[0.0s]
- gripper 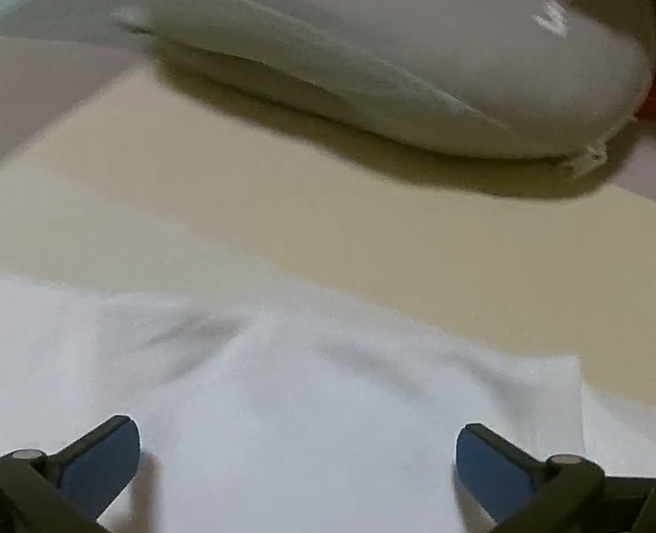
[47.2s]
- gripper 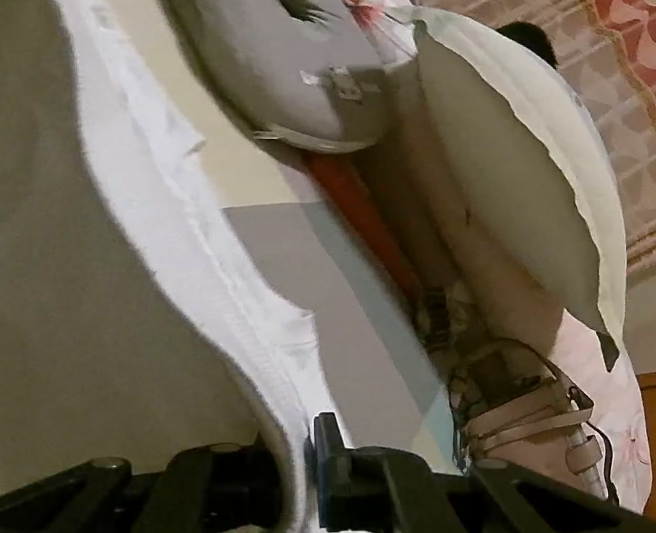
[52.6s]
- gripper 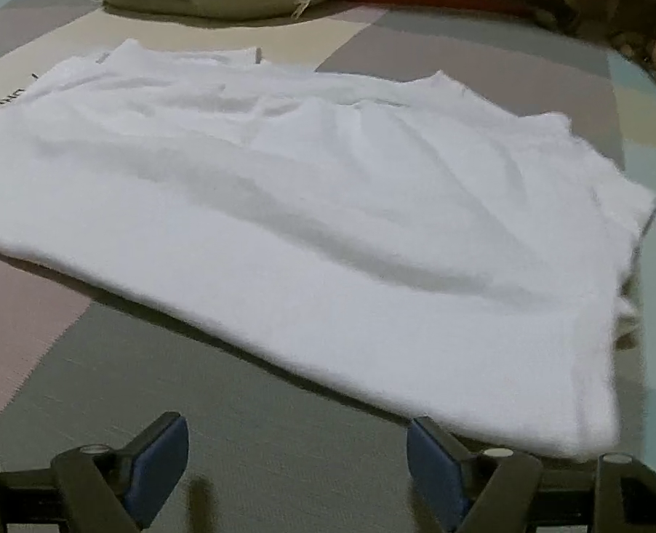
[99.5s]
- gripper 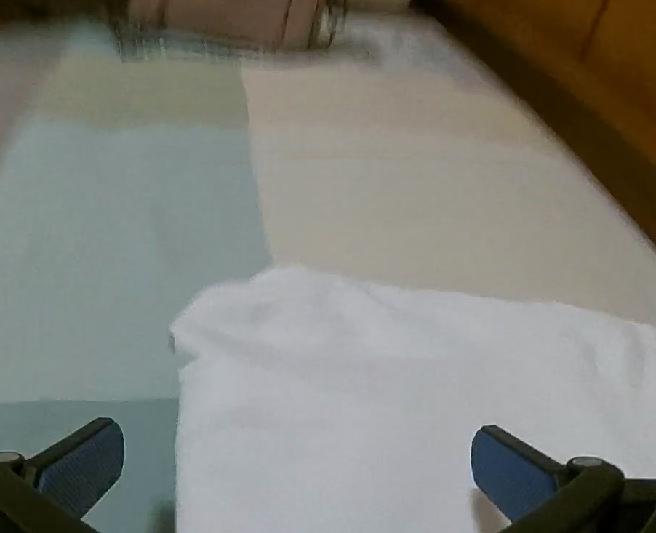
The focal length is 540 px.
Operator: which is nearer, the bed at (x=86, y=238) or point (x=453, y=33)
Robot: the bed at (x=86, y=238)
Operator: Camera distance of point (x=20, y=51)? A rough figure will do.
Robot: 443 millimetres
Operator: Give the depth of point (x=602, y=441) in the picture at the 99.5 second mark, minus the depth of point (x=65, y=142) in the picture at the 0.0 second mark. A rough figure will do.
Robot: -92 millimetres
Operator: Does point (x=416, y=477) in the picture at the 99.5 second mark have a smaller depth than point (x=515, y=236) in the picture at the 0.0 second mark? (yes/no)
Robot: yes
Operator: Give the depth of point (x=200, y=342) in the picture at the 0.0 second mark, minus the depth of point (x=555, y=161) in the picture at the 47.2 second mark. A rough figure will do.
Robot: -316 millimetres
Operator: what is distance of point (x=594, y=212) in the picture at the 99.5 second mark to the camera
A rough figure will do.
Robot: 416 millimetres
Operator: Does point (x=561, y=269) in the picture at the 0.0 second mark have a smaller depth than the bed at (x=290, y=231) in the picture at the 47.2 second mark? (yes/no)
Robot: yes
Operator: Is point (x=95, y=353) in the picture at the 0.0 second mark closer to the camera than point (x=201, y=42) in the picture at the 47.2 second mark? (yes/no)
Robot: yes
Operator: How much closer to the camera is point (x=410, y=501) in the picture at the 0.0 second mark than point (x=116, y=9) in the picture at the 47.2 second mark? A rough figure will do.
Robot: 252 millimetres
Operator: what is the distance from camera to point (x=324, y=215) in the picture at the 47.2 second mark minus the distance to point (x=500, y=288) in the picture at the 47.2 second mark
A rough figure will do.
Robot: -126 millimetres
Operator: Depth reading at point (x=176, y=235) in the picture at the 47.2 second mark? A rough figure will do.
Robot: 105 millimetres
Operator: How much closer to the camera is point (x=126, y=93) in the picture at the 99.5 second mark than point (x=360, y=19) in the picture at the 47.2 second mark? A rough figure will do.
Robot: 290 millimetres
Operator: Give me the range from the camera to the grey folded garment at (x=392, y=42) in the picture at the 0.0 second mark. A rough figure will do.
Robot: 231 millimetres
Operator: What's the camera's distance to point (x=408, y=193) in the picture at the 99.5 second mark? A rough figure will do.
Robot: 363 millimetres
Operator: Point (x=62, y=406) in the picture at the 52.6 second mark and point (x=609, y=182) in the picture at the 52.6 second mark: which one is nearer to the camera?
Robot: point (x=62, y=406) in the picture at the 52.6 second mark
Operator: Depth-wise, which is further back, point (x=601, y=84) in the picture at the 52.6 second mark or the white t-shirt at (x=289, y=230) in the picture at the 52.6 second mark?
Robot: point (x=601, y=84) in the picture at the 52.6 second mark
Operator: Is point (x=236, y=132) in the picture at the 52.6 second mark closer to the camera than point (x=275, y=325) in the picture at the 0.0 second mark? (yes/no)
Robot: no
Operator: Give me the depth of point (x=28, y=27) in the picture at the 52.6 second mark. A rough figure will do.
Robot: 548 millimetres
